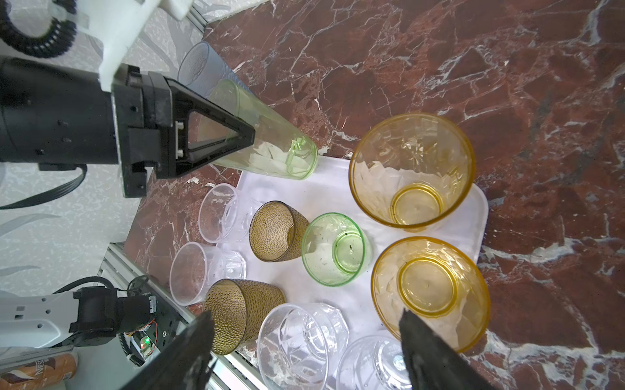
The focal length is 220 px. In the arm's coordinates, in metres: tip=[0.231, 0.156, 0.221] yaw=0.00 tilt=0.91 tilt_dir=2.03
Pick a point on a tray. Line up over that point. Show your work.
Tray: at (317, 195)
Where the gripper would land: (373, 299)
Offset right in the picture ≈ -0.097 m
Offset up in the picture ≈ 0.132 m
Picture right, in the arm's axes = (cos(yaw), sin(yaw)) = (cos(0.00), sin(0.00)) = (1.000, 0.000)
Picture up, in the arm's axes = (-sin(yaw), cos(yaw)) = (0.000, 1.000)
Move = offset right × picture right + offset up × picture up = -0.097 × (1.000, 0.000) + 0.132 × (0.000, 1.000) = (-0.097, 0.132) m
Target = tip + move = (0.231, 0.156) + (-0.097, 0.132) = (0.134, 0.288) m
Distance to move = √((-0.097)² + 0.132²) = 0.164 m
Lined up before the move (within 0.02 m)? 0.164 ≥ 0.02, so no
